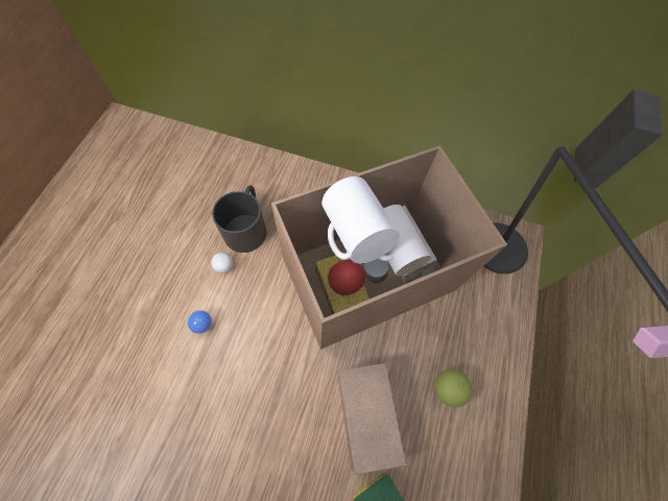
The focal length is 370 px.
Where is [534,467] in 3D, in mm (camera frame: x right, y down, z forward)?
(481, 518, 875)

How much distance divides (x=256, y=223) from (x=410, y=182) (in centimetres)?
30.0

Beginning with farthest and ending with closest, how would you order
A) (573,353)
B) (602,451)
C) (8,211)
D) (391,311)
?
(573,353), (8,211), (602,451), (391,311)

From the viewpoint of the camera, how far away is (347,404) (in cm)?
58.9

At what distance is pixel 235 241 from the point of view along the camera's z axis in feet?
2.332

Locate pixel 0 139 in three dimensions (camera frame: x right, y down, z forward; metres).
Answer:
(-0.622, -0.207, 0.682)

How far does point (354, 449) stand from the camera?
22.19 inches

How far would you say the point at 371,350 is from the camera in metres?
0.690

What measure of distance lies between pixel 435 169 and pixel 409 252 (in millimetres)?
169

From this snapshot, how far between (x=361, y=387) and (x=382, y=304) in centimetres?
15.7

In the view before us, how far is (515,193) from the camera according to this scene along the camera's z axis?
166.0 centimetres

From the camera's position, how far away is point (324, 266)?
71.2 centimetres

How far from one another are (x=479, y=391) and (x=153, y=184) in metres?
0.797

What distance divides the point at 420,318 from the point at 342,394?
0.726 feet

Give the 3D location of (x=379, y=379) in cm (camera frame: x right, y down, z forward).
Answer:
(7.5, 21.4, 60.7)

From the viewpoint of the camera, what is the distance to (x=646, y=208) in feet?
5.441

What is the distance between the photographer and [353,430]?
57.4 cm

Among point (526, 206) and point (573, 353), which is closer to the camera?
point (526, 206)

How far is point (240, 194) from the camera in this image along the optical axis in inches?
28.28

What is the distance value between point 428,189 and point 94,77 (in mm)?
794

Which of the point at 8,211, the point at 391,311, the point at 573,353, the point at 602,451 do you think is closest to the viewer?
the point at 391,311

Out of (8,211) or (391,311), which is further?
(8,211)
